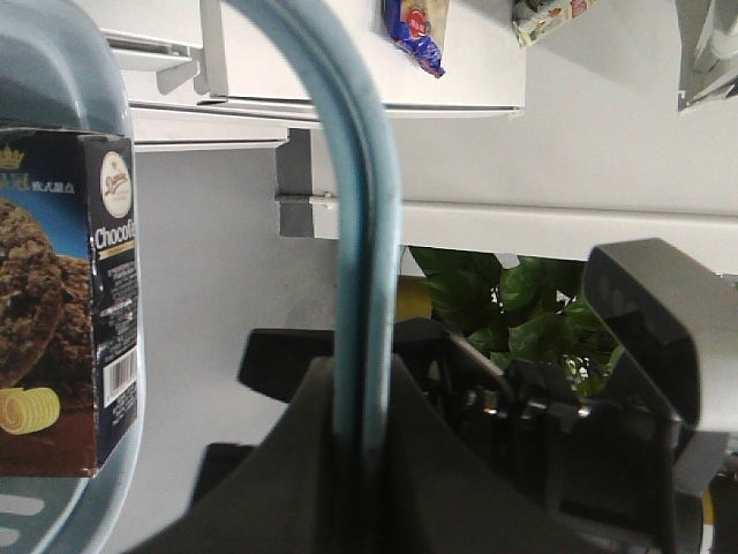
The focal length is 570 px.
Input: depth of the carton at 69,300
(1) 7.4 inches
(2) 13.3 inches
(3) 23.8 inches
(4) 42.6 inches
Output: 1
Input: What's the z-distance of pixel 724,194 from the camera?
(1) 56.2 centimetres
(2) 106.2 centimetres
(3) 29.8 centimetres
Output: 2
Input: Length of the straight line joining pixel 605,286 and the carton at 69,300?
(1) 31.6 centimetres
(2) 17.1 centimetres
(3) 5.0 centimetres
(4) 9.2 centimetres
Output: 2
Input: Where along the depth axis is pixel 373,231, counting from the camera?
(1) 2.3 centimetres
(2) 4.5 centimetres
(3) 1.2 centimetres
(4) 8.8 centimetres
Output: 4
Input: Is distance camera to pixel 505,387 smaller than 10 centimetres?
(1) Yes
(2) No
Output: 2
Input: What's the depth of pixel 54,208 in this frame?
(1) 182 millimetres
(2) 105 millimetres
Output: 1
